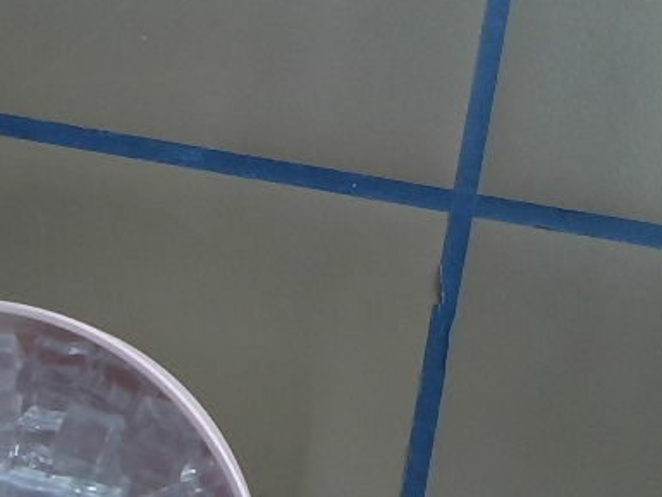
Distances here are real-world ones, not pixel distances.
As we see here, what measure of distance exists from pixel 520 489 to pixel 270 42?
0.726 feet

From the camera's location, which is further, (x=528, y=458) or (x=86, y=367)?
(x=528, y=458)

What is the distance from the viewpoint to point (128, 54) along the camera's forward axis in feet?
1.157

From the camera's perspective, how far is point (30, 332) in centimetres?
30.4

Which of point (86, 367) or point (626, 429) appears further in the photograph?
point (626, 429)

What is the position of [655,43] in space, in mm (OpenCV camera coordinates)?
(141, -89, 342)

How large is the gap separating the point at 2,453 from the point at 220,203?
13.1 cm

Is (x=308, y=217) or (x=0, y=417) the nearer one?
(x=0, y=417)

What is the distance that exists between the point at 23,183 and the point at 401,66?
177 millimetres

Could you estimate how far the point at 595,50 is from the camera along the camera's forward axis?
343mm

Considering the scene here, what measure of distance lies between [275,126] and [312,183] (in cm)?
3.0

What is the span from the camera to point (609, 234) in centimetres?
34.3

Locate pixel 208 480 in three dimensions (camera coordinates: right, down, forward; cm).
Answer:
(-4.5, 8.6, 29.8)

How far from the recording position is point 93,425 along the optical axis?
30.0cm

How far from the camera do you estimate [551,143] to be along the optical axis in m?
0.344

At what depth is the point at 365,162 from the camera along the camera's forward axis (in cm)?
34.7

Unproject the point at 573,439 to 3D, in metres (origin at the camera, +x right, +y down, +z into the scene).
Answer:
(0.102, 0.081, 0.343)

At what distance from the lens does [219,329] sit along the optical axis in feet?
1.146

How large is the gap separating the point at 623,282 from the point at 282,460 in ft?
0.539

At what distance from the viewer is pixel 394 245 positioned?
346 mm

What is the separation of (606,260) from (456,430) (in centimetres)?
9.7
